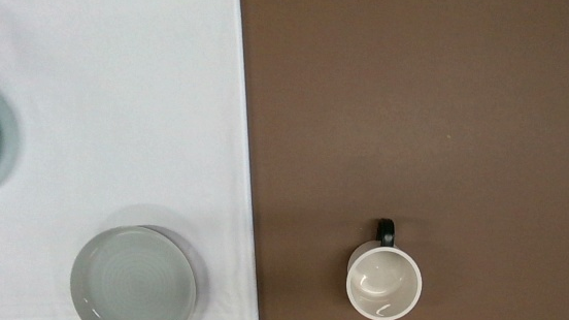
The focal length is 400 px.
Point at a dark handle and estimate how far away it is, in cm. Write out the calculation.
Pixel: (386, 224)
Opposite edges: (385, 219), (385, 246)
Apparent size = 246 - 219 = 27 px
Physical size: about 3.7 cm
Depth = focal length * physical size / apparent size = 400 * 3.7 / 27 = 54.8 cm
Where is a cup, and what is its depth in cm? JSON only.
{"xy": [383, 280], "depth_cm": 58.4}
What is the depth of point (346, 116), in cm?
56.3
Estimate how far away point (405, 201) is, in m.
0.575
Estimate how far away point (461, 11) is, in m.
0.544
